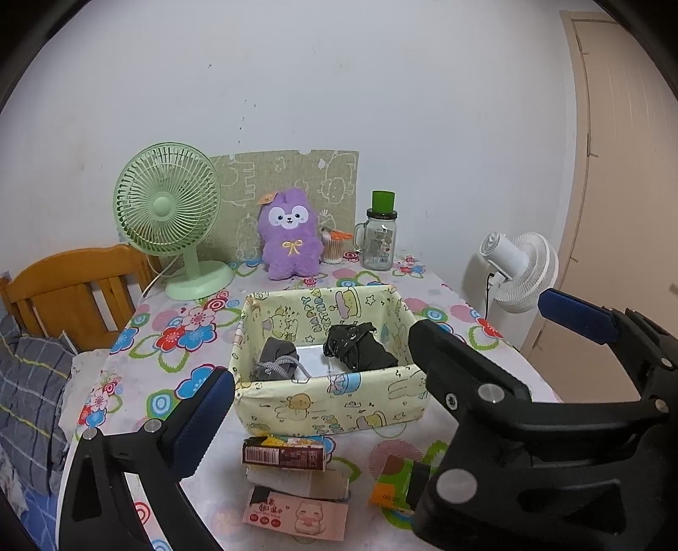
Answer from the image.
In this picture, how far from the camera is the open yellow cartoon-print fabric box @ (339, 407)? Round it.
Close to 22 cm.
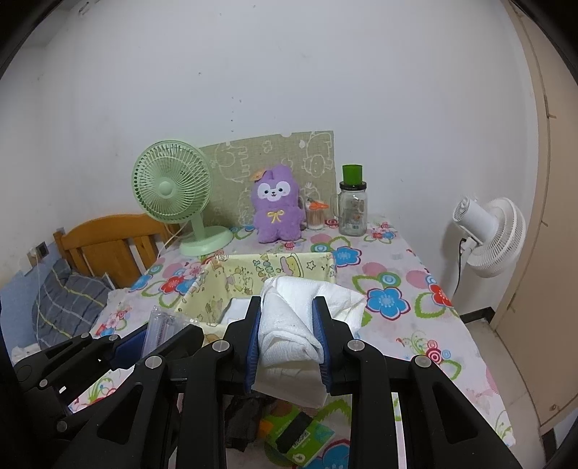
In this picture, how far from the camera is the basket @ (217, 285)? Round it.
Close to 35 cm.
